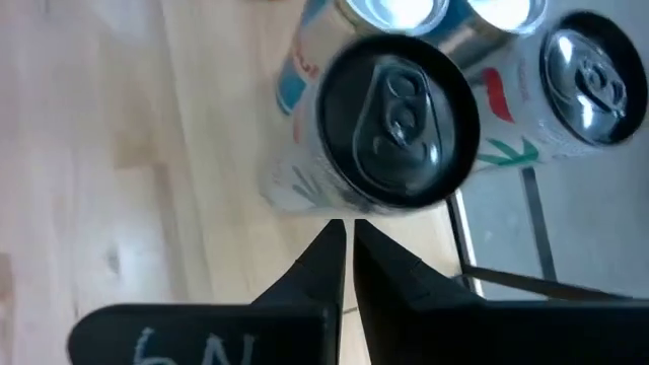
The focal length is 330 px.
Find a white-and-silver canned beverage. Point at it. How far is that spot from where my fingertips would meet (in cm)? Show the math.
Where the fingertips would meet: pixel (353, 236), depth ~ 10.9 cm
White-and-silver canned beverage: pixel (560, 86), depth ~ 12.0 cm
Forward = object depth - fingertip depth = 12.0 - 10.9 = 1.1 cm
Right of the fingertips ~ 7.8 cm
Down from the fingertips ~ -5.3 cm
Straight-line distance = sqrt(forward**2 + right**2 + down**2) = sqrt(1.1**2 + 7.8**2 + (-5.3)**2) = 9.5 cm
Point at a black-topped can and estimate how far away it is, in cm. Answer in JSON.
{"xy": [377, 158], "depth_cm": 10.4}
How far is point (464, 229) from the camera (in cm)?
28.9
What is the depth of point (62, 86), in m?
0.25
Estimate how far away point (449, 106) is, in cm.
11.0
